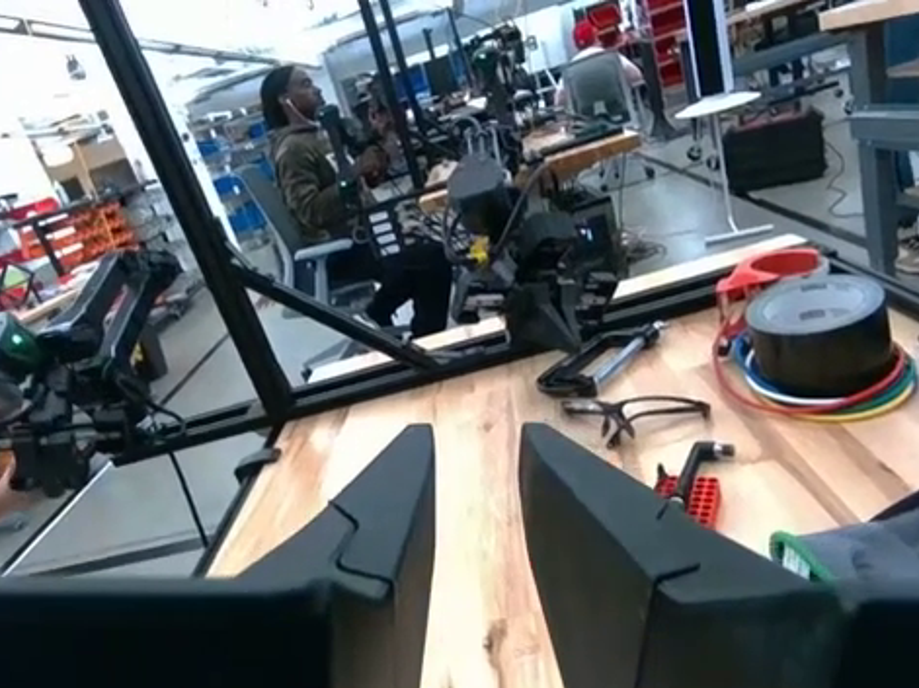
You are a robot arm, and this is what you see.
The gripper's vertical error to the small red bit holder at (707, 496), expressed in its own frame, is 21.2cm down.
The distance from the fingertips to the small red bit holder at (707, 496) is 42.1cm.
